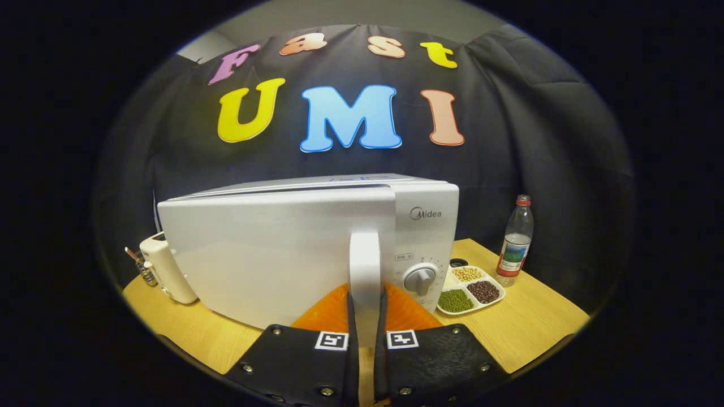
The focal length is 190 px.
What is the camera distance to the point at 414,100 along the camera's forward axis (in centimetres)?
56.5

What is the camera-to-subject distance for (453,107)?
1.919 ft

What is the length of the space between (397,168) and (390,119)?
205 mm

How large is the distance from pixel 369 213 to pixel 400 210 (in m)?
0.033

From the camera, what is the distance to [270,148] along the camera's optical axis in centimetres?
53.0

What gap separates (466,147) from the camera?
61.2cm

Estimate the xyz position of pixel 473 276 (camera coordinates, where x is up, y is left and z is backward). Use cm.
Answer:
(-15.4, -21.8, -31.5)

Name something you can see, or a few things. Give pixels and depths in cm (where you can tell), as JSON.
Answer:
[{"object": "knob", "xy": [419, 278], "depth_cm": 17.2}, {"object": "bottle", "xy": [515, 240], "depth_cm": 25.6}, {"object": "table", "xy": [531, 322]}, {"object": "bean tray", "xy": [469, 291], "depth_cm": 27.0}, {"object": "microwave", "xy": [271, 248], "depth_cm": 13.7}]

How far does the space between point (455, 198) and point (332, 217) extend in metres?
0.113

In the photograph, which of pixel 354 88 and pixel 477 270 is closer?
pixel 477 270

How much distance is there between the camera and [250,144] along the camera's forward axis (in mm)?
515

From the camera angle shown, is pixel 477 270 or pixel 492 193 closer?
pixel 477 270

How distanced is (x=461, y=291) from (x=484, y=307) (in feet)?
0.200

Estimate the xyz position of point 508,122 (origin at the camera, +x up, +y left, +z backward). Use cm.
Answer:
(43.1, -59.8, -52.1)

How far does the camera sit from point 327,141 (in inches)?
21.73

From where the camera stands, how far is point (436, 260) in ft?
0.577

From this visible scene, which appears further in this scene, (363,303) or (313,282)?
(313,282)

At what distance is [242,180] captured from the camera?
0.533 meters
